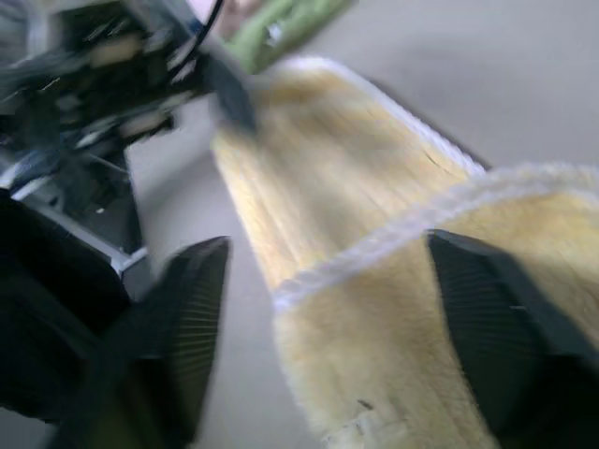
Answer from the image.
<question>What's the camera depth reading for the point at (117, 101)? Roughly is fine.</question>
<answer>The estimated depth of the point at (117, 101) from the camera is 18 centimeters.</answer>
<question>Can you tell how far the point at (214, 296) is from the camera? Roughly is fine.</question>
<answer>The point at (214, 296) lies at roughly 9 centimeters from the camera.</answer>
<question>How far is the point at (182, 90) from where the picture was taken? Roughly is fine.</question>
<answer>The depth of the point at (182, 90) is 20 centimeters.</answer>
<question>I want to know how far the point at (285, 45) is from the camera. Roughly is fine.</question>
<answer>The distance from the camera to the point at (285, 45) is 37 centimeters.</answer>
